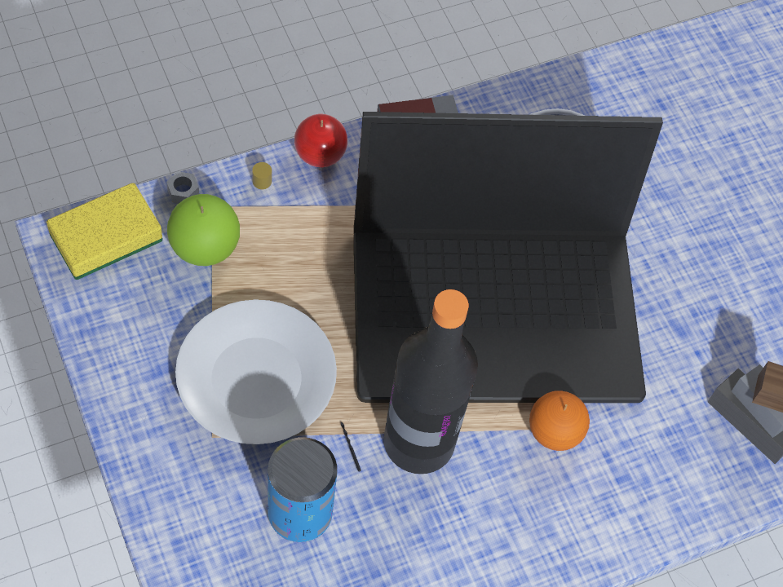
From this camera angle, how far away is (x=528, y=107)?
68.35 inches

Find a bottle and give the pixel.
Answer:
[431,389]

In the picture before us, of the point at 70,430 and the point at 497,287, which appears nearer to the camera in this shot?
the point at 497,287

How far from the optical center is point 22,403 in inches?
86.30

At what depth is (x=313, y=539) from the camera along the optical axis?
1.448 m

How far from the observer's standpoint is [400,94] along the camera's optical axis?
253.0cm

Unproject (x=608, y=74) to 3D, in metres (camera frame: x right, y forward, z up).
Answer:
(0.267, 1.770, 0.270)

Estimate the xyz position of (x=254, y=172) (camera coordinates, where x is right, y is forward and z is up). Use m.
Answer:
(-0.157, 1.633, 0.138)

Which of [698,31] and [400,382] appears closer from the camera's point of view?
[400,382]

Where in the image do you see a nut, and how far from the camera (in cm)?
(182, 181), 163.9 cm

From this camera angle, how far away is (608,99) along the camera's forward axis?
68.93 inches

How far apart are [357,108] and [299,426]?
1122 millimetres

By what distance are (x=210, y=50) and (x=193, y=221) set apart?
1.074 metres

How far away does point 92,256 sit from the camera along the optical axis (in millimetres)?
1558

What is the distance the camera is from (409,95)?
253.0cm

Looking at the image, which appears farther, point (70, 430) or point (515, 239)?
point (70, 430)

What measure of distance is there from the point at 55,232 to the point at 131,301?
0.113m

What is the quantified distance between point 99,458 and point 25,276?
2.925 feet

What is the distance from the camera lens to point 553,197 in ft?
5.180
